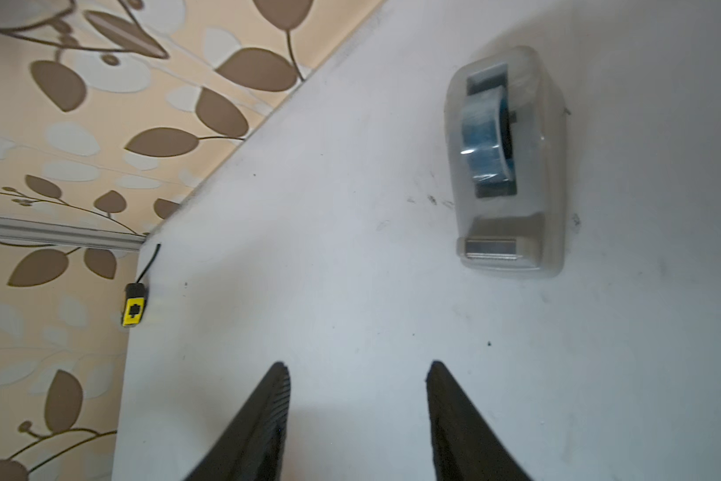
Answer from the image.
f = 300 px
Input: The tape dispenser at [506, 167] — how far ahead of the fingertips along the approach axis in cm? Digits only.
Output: 8.7
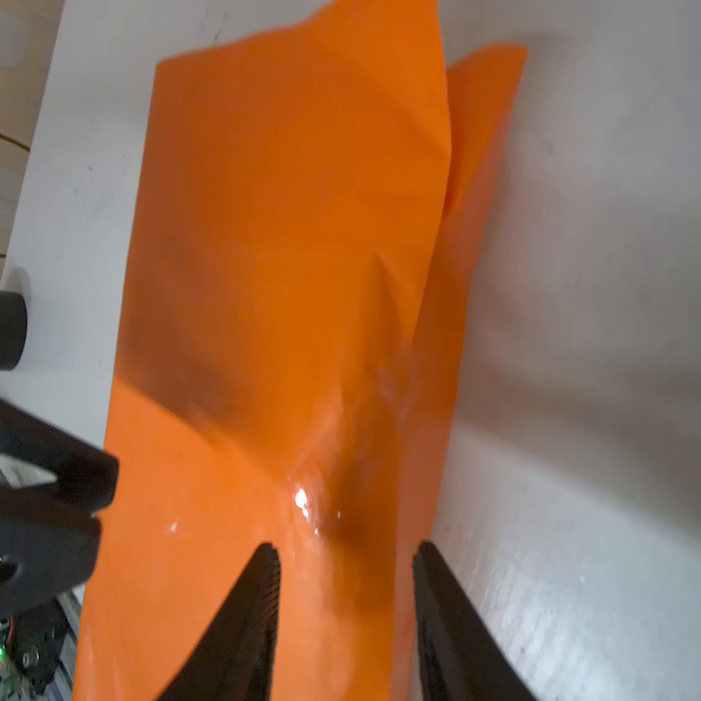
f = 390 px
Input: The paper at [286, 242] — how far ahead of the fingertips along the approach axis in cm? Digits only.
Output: 6.5
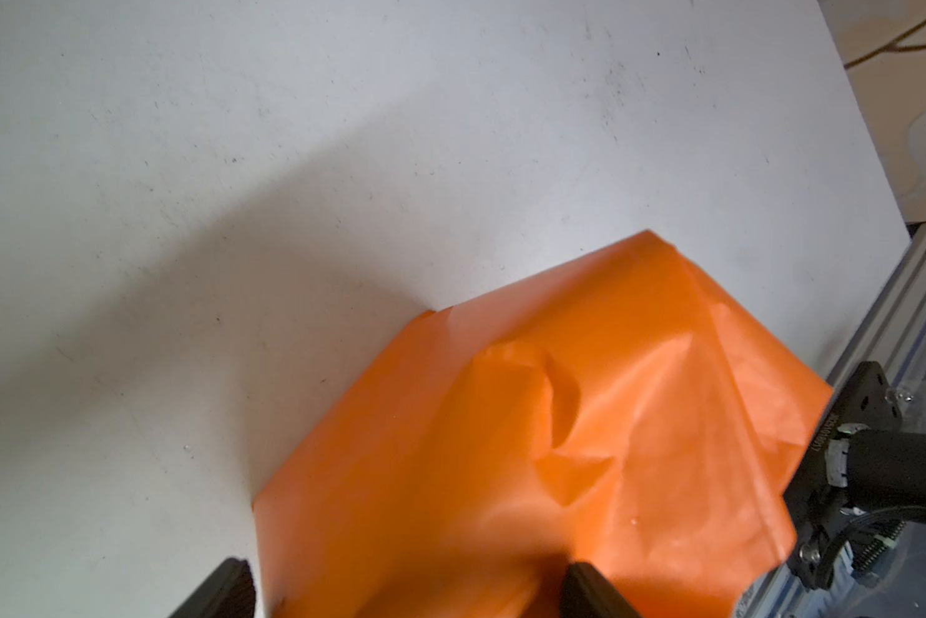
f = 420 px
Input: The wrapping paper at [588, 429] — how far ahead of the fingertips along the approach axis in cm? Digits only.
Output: 1.4
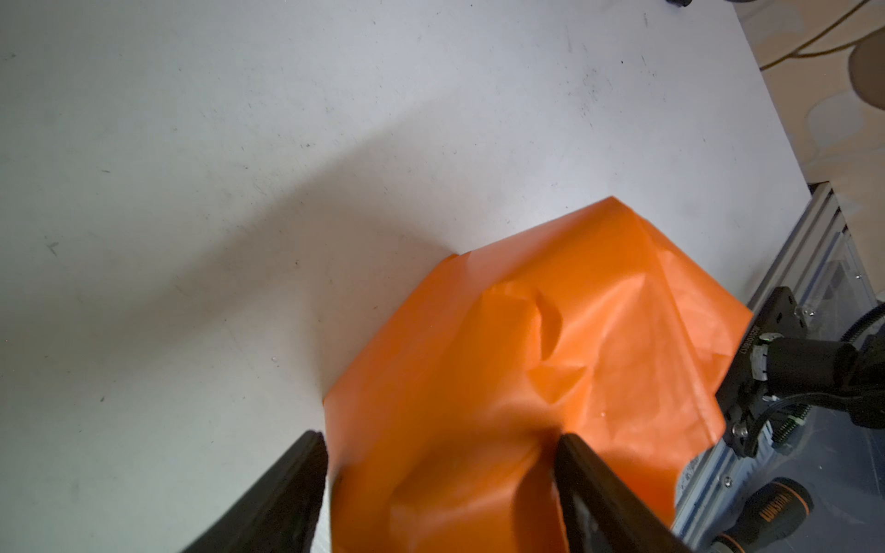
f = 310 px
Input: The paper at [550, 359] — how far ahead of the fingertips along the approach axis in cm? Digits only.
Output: 0.8
